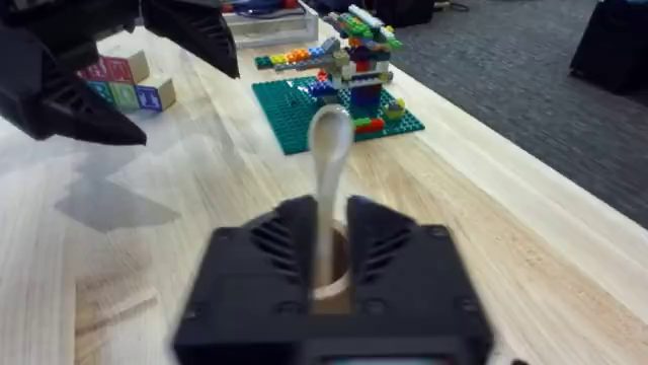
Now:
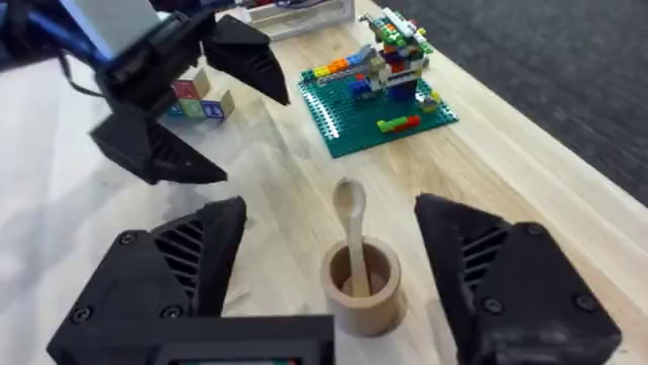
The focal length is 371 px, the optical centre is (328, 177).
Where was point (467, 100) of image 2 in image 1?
[434, 113]
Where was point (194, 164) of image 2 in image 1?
[101, 114]
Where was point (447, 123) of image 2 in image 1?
[413, 130]
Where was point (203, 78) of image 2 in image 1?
[141, 63]
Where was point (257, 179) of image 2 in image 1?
[191, 171]
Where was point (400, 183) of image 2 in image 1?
[361, 182]
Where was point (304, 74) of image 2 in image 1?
[258, 59]
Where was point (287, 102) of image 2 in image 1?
[235, 75]
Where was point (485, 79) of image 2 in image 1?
hidden
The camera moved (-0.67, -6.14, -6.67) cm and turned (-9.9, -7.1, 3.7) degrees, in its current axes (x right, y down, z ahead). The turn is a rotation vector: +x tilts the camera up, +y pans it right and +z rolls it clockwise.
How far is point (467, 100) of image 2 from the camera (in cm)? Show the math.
Same point in image 1: (434, 113)
Lens distortion: small
Without the rotation = (434, 113) rotated by (9.9, 7.1, -3.7) degrees = (486, 30)
Disparity in y = 30 − 100 = -70 px
Pixels from centre = 30 − 177 = -147 px
Depth = (focal length × move down − pixels from centre × move ahead) / disparity = (371 × (-6.14) − (-147) × (-6.67)) / (-70) = (-2277.94 − 980.49) / (-70) = -3258.43 / (-70) = 46.5 cm
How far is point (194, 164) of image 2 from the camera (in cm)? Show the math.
Same point in image 1: (101, 114)
Lens distortion: small
Without the rotation = (101, 114) rotated by (9.9, 7.1, -3.7) degrees = (147, 65)
Disparity in y = 65 − 164 = -99 px
Pixels from centre = 65 − 177 = -112 px
Depth = (focal length × move down − pixels from centre × move ahead) / disparity = (371 × (-6.14) − (-112) × (-6.67)) / (-99) = (-2277.94 − 747.04) / (-99) = -3024.98 / (-99) = 30.6 cm
